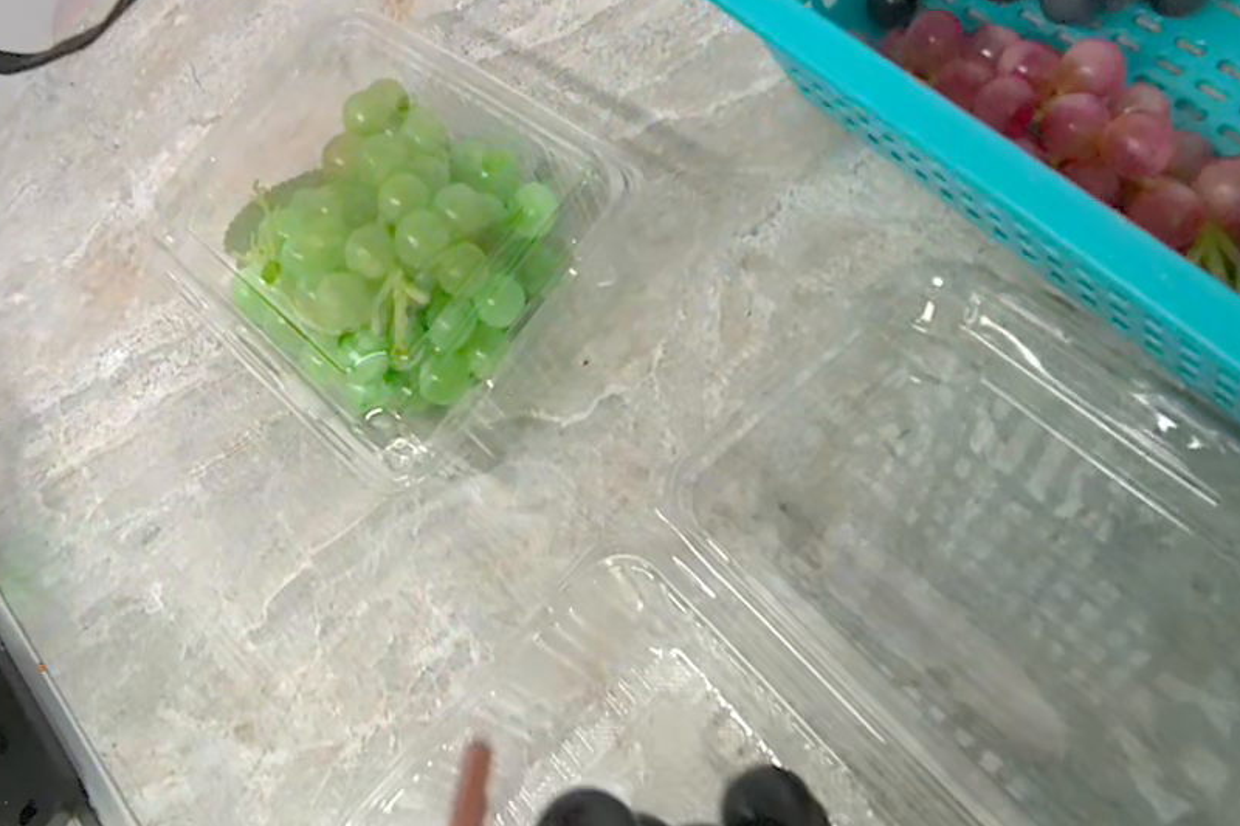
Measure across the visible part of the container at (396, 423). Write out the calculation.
True size: about 17.0 cm
Opposite edges: (286, 400), (479, 69)
Size in the image = sqrt((479 - 286)^2 + (400 - 69)^2) = 383 px
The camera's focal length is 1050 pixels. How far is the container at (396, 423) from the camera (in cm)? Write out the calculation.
Depth = focal length * true size / size in the image = 1050 * 17.0 / 383 = 46.6 cm
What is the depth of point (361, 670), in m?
0.397
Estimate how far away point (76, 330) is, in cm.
53.2
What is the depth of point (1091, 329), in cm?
34.5
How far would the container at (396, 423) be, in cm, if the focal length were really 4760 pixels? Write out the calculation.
Depth = focal length * true size / size in the image = 4760 * 17.0 / 383 = 211.3 cm
